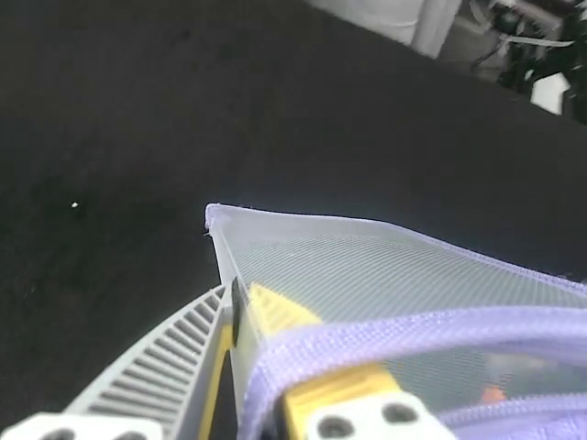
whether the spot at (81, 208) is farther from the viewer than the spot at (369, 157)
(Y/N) N
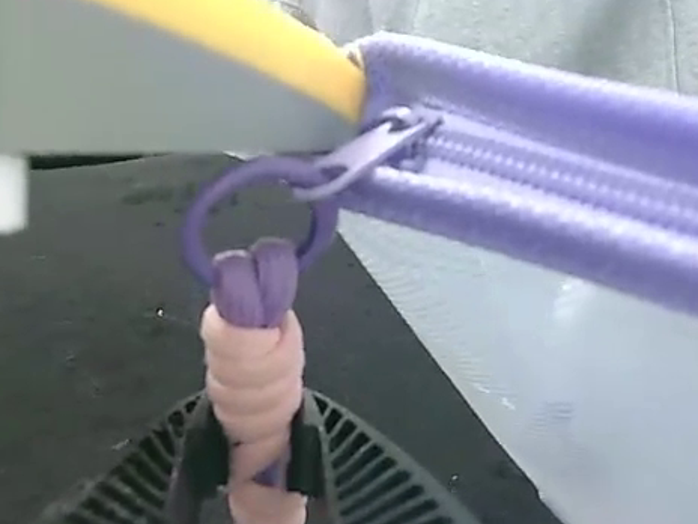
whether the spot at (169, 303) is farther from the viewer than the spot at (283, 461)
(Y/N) Y
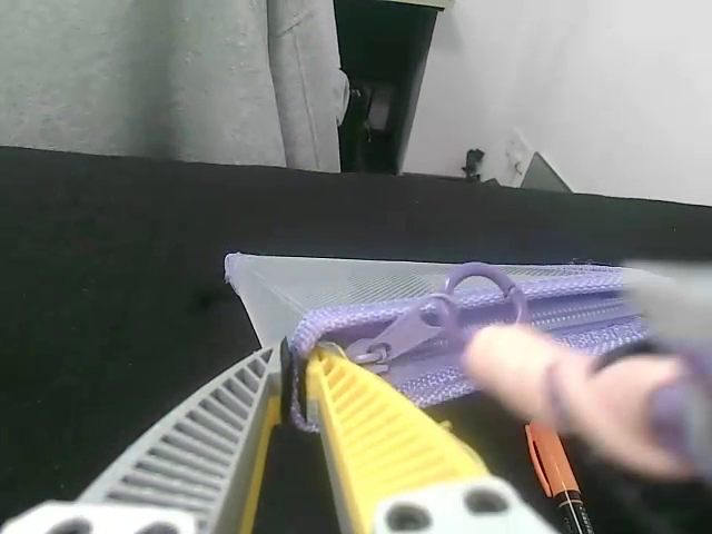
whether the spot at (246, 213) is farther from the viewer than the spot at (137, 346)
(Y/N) Y
